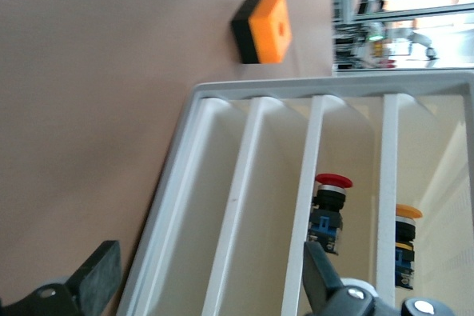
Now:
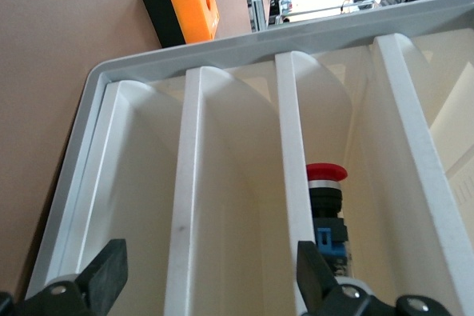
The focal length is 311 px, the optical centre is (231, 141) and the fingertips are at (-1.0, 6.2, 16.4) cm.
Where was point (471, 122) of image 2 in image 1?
[456, 163]
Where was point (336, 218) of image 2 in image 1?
[337, 212]
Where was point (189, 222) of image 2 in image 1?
[239, 197]
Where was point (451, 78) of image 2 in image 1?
[451, 127]
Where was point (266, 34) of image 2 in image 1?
[310, 81]
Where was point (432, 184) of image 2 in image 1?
[386, 203]
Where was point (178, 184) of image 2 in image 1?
[236, 173]
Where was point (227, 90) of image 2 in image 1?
[280, 112]
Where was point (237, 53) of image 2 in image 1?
[288, 91]
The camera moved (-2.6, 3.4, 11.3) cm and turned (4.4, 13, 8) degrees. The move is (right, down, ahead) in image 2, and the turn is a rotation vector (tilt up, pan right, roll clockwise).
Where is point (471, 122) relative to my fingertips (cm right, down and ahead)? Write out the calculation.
Same point in image 1: (456, 163)
Lens distortion: small
Without the rotation = (456, 163) rotated by (-4.4, -13, -8) degrees = (365, 160)
Shift in x = 365 - 471 = -106 px
Pixels from centre = 365 - 231 = 134 px
Depth = (focal length * move right - pixels from centre * move ahead) / shift = (311 * (-2.6) - 134 * 11.3) / (-106) = (-808.6 - 1514.2) / (-106) = -2322.8 / (-106) = 21.9 cm
Right of the camera ~ 17.1 cm
Down from the camera ~ -1.4 cm
From the fingertips = (right, down, depth) - fingertips = (17.1, -1.4, 21.9) - (-1.0, 6.2, 16.4) = (18.1, -7.6, 5.5) cm
Is that point where the fingertips would close? no
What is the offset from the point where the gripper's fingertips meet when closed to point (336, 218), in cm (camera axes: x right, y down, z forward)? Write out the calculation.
Same point in image 1: (337, 212)
Lens distortion: small
Without the rotation = (337, 212) rotated by (-4.4, -13, -8) degrees = (274, 223)
Shift in x = 274 - 336 = -62 px
Pixels from centre = 274 - 231 = 43 px
Depth = (focal length * move right - pixels from centre * move ahead) / shift = (311 * (-2.6) - 43 * 11.3) / (-62) = (-808.6 - 485.9) / (-62) = -1294.5 / (-62) = 20.9 cm
Right of the camera = (x - centre x) * depth / focal length = (336 - 231) * 20.9 / 311 = 7.1 cm
Down from the camera = (y - centre y) * depth / focal length = (218 - 141) * 20.9 / 311 = 5.2 cm
From the fingertips = (right, down, depth) - fingertips = (7.1, 5.2, 20.9) - (-1.0, 6.2, 16.4) = (8.1, -1.0, 4.5) cm
Is that point where the fingertips would close? no
